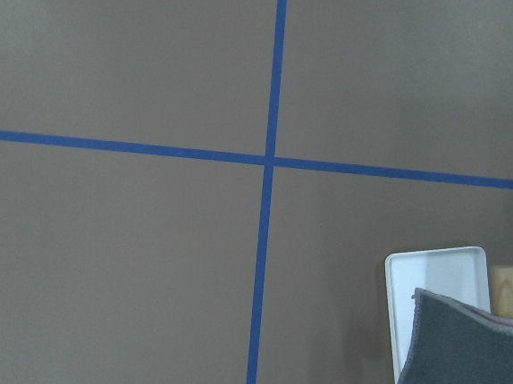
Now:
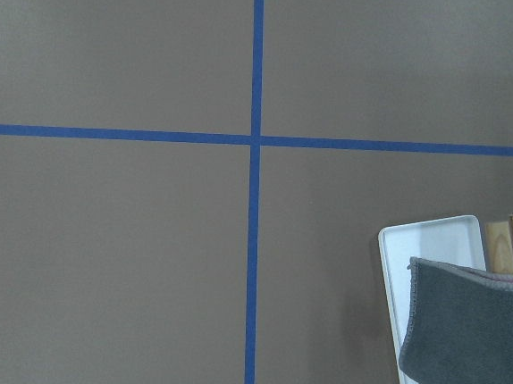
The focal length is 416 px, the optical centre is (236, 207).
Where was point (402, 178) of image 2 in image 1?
[412, 205]
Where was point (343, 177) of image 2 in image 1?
[354, 201]
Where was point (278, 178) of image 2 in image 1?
[290, 199]
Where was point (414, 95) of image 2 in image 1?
[430, 123]
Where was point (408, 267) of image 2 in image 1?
[413, 297]
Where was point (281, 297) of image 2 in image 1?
[286, 316]
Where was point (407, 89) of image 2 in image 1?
[423, 117]
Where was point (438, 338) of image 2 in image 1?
[437, 370]
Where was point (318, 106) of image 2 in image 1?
[334, 130]
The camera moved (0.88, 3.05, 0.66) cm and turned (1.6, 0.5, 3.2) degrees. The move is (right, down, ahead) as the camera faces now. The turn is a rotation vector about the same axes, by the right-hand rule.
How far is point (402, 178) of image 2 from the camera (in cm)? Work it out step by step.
In image 1: (412, 205)
Lens distortion: small
Without the rotation = (412, 205) rotated by (-1.6, -0.5, -3.2) degrees = (408, 207)
Disparity in y = 207 - 178 = 29 px
Pixels from centre = 207 - 207 = 0 px
Depth = (focal length * move down - pixels from centre * move ahead) / disparity = (416 * 3.05 - 0 * 0.66) / 29 = (1268.8 - 0) / 29 = 1268.8 / 29 = 43.8 cm
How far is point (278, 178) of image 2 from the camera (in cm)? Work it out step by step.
In image 1: (290, 199)
Lens distortion: small
Without the rotation = (290, 199) rotated by (-1.6, -0.5, -3.2) degrees = (286, 208)
Disparity in y = 208 - 178 = 30 px
Pixels from centre = 208 - 207 = 1 px
Depth = (focal length * move down - pixels from centre * move ahead) / disparity = (416 * 3.05 - 1 * 0.66) / 30 = (1268.8 - 0.66) / 30 = 1268.14 / 30 = 42.3 cm
